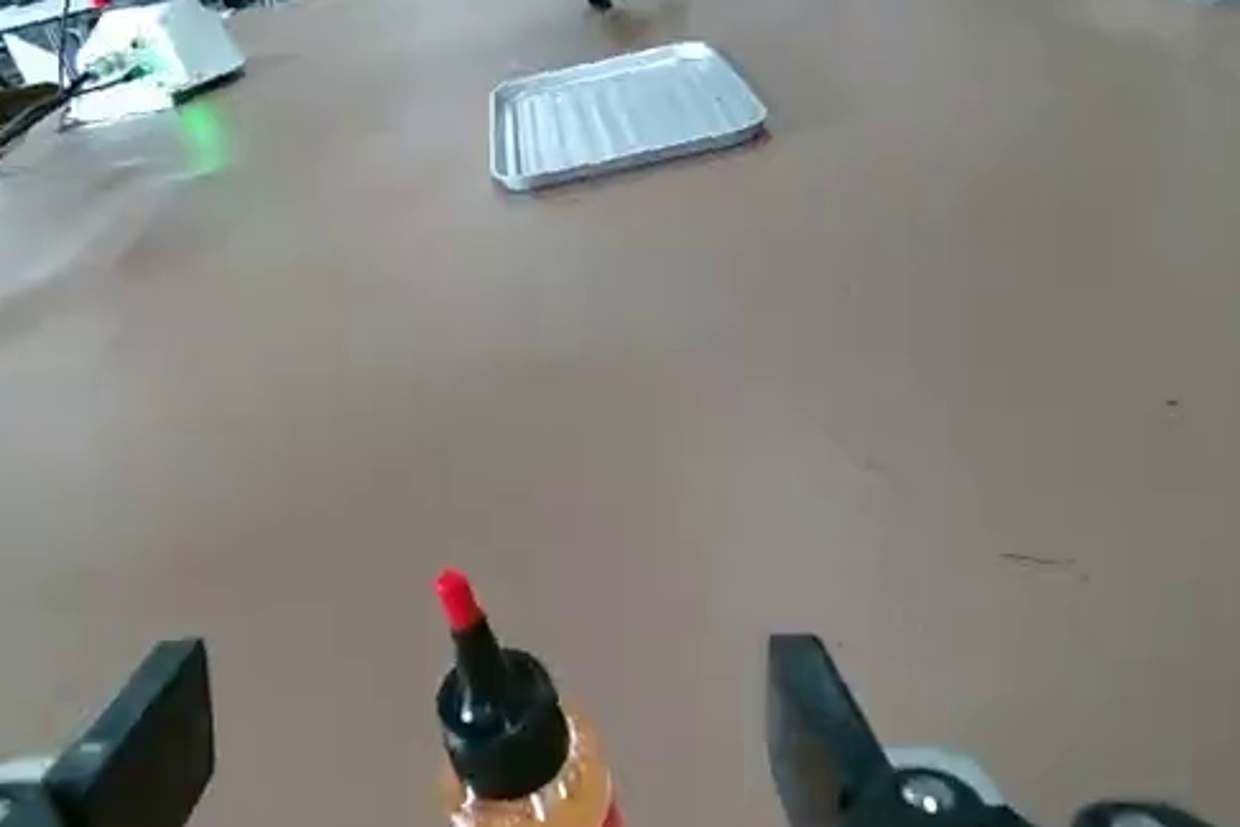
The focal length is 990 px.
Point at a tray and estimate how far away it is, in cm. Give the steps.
Location: (641, 108)
Opposite edges: (491, 141), (745, 86)
Span in the image = √((745 - 491)² + (141 - 86)²) = 260 px
True span ≈ 20.0 cm
Depth = focal length · true span / span in the image = 990 · 20.0 / 260 = 76.2 cm
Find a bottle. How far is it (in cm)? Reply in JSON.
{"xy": [529, 797], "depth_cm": 17.8}
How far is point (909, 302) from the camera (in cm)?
45.9
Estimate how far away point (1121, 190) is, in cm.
50.9
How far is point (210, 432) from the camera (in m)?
0.491
